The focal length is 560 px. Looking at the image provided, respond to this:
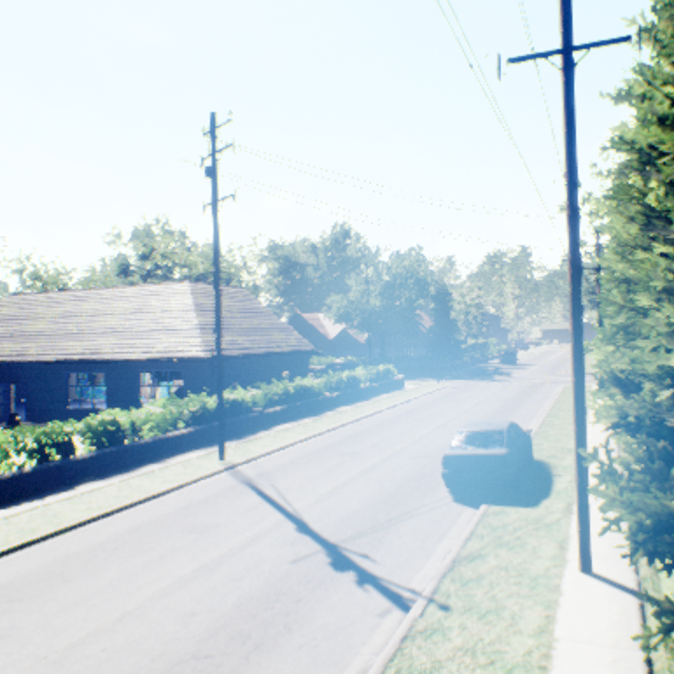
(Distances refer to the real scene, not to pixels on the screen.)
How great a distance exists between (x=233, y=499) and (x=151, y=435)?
8610 mm

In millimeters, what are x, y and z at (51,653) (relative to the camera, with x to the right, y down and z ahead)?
(-3848, 4345, 8266)

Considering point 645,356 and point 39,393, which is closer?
point 645,356

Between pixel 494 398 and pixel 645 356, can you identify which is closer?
pixel 645 356

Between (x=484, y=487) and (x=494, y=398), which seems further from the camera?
(x=494, y=398)

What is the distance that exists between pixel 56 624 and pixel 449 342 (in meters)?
55.7

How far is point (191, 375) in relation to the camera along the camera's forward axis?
93.1ft

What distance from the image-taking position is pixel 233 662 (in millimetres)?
7635

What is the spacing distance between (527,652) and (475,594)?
1691 mm

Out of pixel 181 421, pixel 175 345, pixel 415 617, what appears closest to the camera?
pixel 415 617

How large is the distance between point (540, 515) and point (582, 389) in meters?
4.34

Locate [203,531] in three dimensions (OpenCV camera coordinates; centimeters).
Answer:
(-287, 432, 1295)

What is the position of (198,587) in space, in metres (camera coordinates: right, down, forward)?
(-2.31, 4.30, 10.03)

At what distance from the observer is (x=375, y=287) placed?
6953 cm

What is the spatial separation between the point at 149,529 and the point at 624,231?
12425mm

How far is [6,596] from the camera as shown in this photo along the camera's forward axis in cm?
1032

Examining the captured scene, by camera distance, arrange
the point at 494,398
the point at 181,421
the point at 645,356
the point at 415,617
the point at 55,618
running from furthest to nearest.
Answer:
1. the point at 494,398
2. the point at 181,421
3. the point at 55,618
4. the point at 415,617
5. the point at 645,356

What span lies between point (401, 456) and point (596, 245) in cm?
2830

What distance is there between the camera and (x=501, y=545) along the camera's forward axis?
418 inches

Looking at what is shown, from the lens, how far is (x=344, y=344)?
7437cm

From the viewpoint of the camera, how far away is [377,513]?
13358mm

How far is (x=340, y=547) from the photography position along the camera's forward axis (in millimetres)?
11416

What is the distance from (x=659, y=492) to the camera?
5.76 meters
